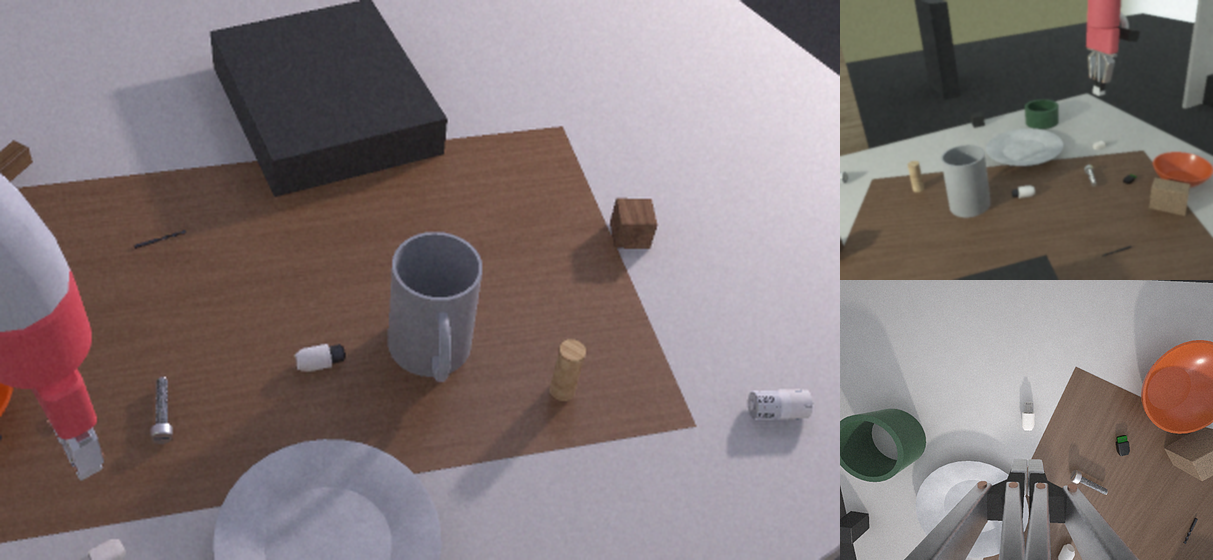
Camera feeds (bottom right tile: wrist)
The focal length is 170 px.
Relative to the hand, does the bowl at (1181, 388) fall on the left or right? Should be right.
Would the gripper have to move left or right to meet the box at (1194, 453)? Confirmed: right.
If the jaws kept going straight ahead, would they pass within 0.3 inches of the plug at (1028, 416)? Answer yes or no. No
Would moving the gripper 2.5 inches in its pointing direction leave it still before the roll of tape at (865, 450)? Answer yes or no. Yes
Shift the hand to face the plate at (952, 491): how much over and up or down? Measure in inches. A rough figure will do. 5 inches to the left and 4 inches down to line up with the plate at (952, 491).
